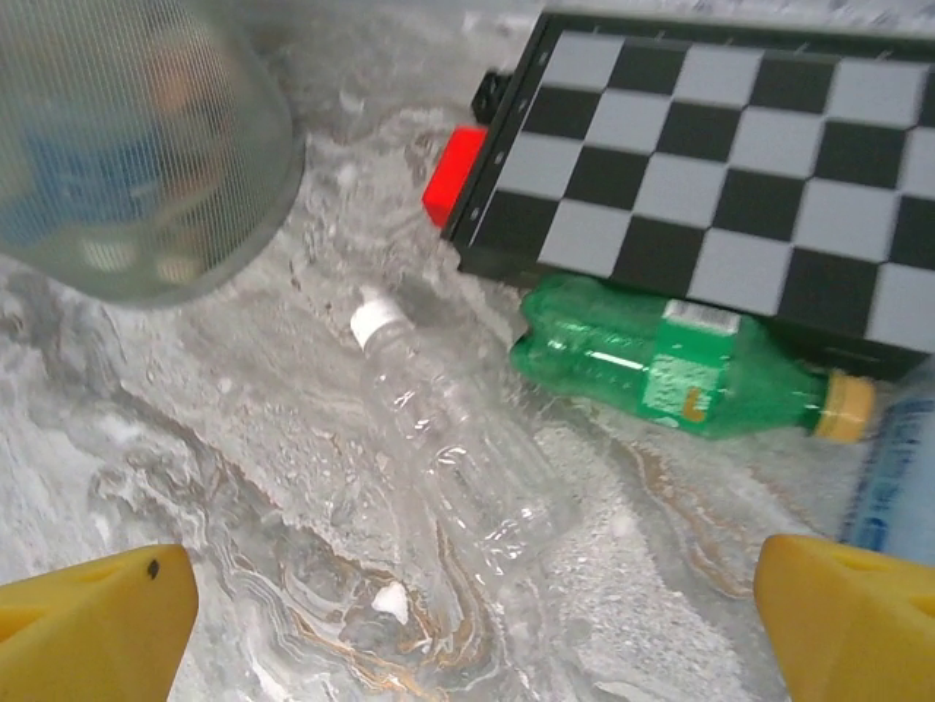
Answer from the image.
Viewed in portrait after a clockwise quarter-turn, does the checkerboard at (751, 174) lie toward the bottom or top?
Bottom.

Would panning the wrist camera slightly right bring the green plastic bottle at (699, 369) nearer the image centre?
Yes.

